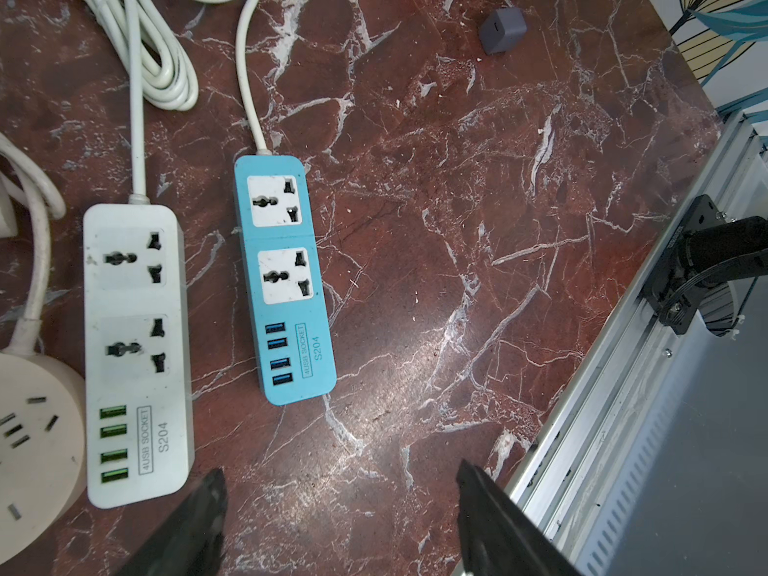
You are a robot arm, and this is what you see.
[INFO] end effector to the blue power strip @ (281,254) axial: 5.9 in
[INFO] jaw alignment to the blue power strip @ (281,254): left 1.7 in, up 0.3 in
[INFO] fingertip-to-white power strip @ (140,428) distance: 5.8 in
